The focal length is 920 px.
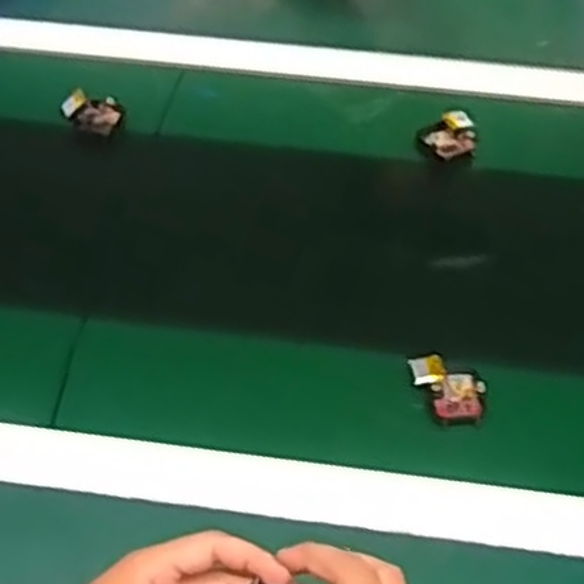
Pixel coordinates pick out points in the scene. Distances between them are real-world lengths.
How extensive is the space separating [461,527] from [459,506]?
2.1cm

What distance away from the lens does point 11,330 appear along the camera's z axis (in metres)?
0.642

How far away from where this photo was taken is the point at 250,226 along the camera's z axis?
1.361 m

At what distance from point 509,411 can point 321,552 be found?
0.207 m

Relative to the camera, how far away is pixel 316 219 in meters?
1.332

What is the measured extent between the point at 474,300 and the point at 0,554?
881 millimetres

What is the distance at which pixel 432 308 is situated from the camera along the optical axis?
52.17 inches

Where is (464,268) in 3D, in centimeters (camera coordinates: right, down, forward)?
(24.1, -3.0, 129.1)

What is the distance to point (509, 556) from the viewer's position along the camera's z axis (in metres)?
0.525

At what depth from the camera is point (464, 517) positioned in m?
0.549

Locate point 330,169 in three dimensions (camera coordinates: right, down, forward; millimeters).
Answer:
(55, -166, 1308)

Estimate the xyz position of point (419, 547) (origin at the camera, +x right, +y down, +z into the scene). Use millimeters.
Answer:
(76, 152, 530)

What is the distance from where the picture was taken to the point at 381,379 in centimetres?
60.2

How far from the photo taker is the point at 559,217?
3.988ft

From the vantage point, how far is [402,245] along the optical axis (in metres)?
1.307

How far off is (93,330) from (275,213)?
738 mm
